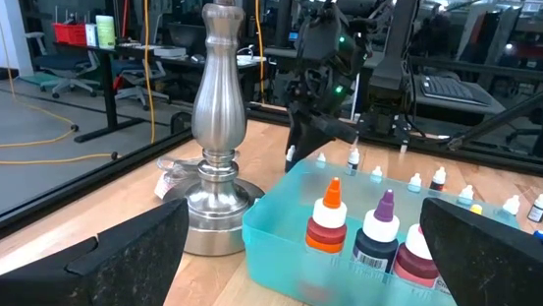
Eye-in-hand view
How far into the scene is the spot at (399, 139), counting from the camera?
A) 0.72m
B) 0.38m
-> A
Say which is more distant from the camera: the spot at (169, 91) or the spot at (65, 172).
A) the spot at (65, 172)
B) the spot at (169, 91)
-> B
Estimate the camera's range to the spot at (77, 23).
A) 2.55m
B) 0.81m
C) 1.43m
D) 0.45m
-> A
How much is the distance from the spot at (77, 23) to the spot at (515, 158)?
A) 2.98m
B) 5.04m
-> A
